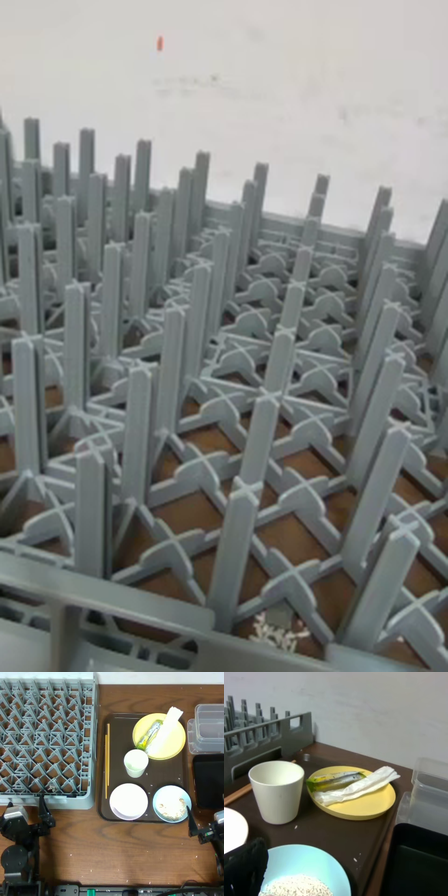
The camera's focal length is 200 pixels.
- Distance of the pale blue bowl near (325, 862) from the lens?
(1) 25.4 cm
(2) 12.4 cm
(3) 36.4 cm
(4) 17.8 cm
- 1
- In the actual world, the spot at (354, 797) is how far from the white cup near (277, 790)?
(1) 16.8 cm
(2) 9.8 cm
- 1
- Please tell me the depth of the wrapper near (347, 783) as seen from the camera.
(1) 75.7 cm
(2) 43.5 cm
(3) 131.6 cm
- 2
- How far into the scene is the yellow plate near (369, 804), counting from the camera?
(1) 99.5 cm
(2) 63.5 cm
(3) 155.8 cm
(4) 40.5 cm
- 4
